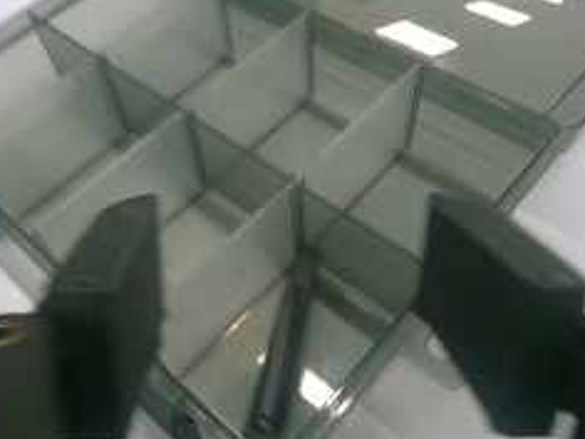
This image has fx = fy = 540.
Input: please estimate depth for pixel 390,68
Output: Roughly 19.5 cm
Input: Can you tell how much farther the camera is from the box seen at 102,88 than from pixel 382,425?
Output: Roughly 4.7 cm
Input: Is the thin dark rod seen at 283,353 more remote from the camera than pixel 566,150? (Y/N)
Output: N
